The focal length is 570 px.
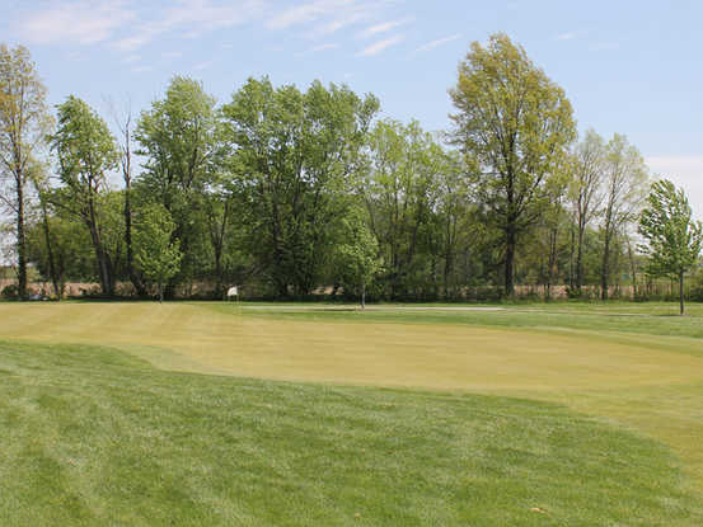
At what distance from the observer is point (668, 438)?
8.17 metres

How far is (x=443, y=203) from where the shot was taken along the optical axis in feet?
181

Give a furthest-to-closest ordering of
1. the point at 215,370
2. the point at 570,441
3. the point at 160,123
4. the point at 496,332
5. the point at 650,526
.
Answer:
the point at 160,123 > the point at 496,332 > the point at 215,370 > the point at 570,441 > the point at 650,526

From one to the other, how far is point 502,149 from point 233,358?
1537 inches

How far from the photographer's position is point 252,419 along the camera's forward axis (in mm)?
8030

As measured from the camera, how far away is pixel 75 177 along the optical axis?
51.0 m

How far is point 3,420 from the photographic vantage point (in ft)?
24.7

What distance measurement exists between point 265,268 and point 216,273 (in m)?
5.30

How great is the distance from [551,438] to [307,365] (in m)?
8.17

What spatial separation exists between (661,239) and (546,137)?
51.4 ft

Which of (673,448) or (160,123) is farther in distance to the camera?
(160,123)

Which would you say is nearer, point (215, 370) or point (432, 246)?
point (215, 370)

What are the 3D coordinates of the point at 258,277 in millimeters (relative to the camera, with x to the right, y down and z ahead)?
(-9015, 1353, 55236)

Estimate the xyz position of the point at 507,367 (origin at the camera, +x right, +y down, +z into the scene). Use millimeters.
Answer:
(4077, 2718, 14927)

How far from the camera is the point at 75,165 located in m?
50.2

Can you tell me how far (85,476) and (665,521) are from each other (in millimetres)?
5638

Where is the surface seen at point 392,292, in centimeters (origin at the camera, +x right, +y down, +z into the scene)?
(368, 265, 5180)

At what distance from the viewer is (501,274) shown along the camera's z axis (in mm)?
60295

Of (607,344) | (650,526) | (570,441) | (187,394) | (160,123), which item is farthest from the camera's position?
(160,123)

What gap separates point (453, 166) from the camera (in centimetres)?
5372

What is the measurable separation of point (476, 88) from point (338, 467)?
46919 millimetres

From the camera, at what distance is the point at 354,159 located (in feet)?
175

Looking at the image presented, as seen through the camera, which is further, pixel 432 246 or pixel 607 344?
pixel 432 246
